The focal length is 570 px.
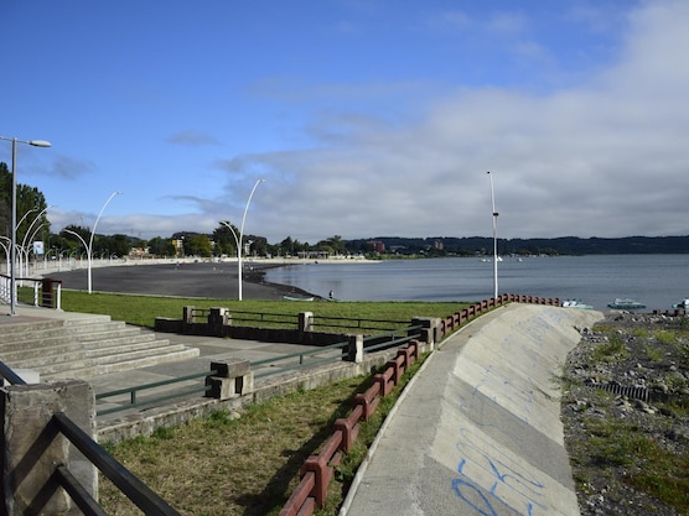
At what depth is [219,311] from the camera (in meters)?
23.4

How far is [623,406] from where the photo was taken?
17245 mm

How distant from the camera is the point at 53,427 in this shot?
4.40 meters

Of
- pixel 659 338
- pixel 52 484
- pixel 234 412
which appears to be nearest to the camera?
pixel 52 484

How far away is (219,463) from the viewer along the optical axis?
859 cm

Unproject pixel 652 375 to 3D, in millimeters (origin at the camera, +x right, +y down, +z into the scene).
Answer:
(12554, 4808, 22896)

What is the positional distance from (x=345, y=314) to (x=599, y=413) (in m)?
13.9

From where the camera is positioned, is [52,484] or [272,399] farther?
[272,399]

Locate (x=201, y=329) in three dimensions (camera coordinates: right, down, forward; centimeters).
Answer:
(-601, 303, 2386)

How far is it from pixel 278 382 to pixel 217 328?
11292 millimetres

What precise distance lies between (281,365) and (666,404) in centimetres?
1266

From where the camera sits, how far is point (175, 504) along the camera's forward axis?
7.13 m

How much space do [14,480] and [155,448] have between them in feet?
16.4

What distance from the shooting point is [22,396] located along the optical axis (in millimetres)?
4278

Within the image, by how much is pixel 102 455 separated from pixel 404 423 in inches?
315

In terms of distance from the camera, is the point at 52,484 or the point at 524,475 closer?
the point at 52,484

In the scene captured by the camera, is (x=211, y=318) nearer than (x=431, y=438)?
No

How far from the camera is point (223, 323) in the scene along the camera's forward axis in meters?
23.3

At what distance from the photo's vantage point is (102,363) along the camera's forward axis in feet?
51.7

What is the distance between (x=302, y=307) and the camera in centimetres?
3117

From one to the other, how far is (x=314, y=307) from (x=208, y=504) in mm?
24422

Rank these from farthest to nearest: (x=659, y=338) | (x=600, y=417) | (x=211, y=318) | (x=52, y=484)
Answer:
(x=659, y=338), (x=211, y=318), (x=600, y=417), (x=52, y=484)

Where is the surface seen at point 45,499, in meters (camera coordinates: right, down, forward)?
(-2.35, 1.90, 4.48)
